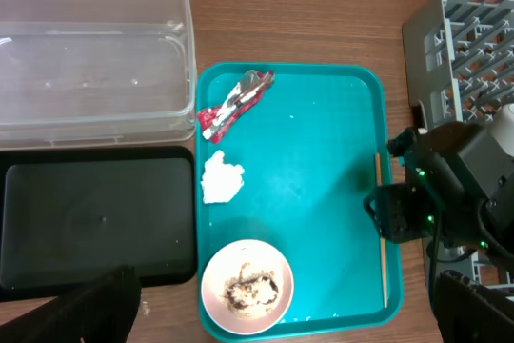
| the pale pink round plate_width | 0.121 metres |
